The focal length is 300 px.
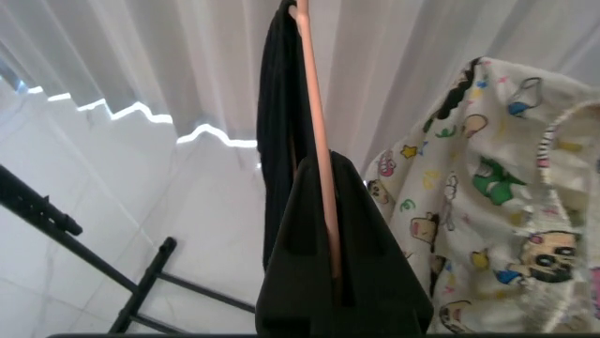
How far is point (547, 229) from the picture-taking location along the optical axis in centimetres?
19.0

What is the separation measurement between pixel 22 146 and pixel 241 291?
1.17m

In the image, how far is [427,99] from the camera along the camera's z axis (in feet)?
2.98

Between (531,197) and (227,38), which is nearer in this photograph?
(531,197)

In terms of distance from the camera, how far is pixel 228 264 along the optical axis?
43.53 inches

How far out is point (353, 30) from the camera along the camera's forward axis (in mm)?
780

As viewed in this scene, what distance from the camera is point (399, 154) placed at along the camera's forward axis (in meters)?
0.43

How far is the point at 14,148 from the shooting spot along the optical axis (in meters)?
1.31

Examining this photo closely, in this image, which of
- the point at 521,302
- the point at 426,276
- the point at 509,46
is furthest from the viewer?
the point at 509,46

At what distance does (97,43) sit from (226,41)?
0.59 meters

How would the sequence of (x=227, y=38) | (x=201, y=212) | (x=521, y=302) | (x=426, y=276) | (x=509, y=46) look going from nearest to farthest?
1. (x=521, y=302)
2. (x=426, y=276)
3. (x=509, y=46)
4. (x=227, y=38)
5. (x=201, y=212)

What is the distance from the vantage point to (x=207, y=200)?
123.9 cm

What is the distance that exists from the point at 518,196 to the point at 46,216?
29.80 inches

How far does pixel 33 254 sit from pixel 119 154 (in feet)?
1.58

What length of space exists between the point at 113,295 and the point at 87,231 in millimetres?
281

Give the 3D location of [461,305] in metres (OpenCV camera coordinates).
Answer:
(0.133, 0.111, 0.244)

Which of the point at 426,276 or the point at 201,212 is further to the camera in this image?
the point at 201,212

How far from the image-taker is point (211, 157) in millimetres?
1353

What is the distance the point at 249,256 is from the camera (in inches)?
44.31

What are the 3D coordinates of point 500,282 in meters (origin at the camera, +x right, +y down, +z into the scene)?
(0.143, 0.080, 0.211)

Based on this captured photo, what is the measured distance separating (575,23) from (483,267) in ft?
2.27

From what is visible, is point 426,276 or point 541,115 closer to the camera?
point 541,115

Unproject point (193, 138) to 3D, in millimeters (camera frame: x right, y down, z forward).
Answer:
(-482, -139, 1401)
